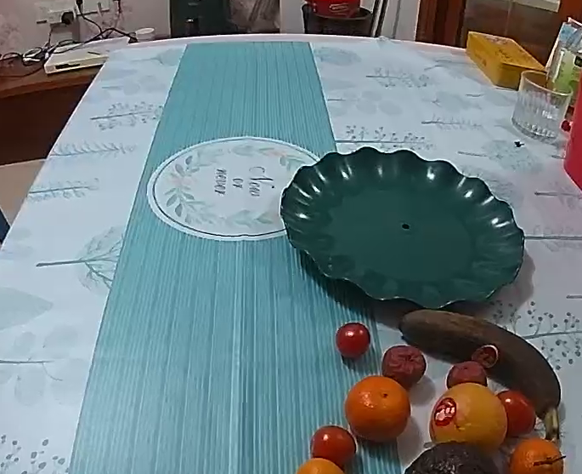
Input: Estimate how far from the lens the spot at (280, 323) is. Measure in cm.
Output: Around 42.4 centimetres.
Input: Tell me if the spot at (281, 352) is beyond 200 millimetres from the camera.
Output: yes
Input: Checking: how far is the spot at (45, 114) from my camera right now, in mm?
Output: Its depth is about 1871 millimetres.
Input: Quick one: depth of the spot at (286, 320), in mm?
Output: Somewhere near 426 millimetres.
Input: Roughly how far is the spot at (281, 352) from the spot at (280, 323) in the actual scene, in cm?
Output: Around 3.0 centimetres.
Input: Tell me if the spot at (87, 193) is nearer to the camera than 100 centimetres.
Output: yes
